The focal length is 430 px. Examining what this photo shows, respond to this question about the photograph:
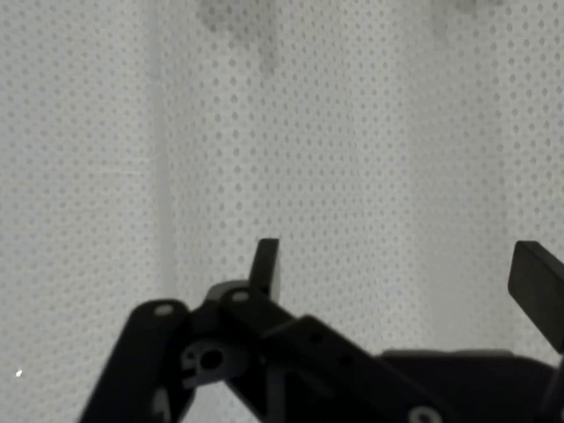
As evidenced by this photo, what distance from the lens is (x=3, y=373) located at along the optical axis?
0.290 m

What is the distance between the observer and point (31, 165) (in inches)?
11.96

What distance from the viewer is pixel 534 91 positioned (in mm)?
238

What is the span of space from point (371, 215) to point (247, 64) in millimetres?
128

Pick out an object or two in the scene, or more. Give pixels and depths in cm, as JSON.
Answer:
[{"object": "curtain", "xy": [329, 146], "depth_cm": 28.0}]

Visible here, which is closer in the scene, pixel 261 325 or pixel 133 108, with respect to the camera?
pixel 261 325

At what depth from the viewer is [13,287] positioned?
295 millimetres

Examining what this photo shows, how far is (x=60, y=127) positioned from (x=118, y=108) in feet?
0.136

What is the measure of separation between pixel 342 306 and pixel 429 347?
2.88 inches

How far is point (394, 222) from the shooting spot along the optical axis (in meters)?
0.300

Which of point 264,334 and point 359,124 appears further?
point 359,124

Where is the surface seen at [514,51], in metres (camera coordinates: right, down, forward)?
(0.134, -0.092, 0.239)

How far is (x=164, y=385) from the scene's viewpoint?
3.47 inches

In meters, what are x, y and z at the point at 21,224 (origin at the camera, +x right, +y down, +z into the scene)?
(-0.170, 0.009, 0.299)

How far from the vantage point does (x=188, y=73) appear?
252mm

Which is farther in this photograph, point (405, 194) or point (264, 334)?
point (405, 194)

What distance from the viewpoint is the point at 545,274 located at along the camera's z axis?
0.131m

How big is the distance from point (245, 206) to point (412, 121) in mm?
136
